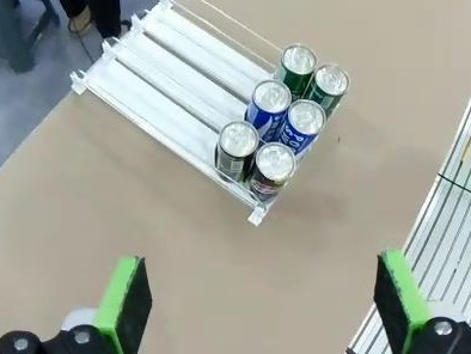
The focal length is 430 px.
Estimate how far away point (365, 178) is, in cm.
70.3
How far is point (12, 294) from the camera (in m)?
0.527
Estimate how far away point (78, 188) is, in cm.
61.4
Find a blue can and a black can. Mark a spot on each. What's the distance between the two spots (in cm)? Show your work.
Blue can: at (270, 99), depth ≈ 56.9 cm
Black can: at (239, 136), depth ≈ 55.9 cm
Difference in the image plane ≈ 6.3 cm
Depth difference = 56.9 − 55.9 = 1.0 cm
Straight-line distance = √(difference in the image plane² + depth difference²) = √(6.3² + 1.0²) = 6.4 cm
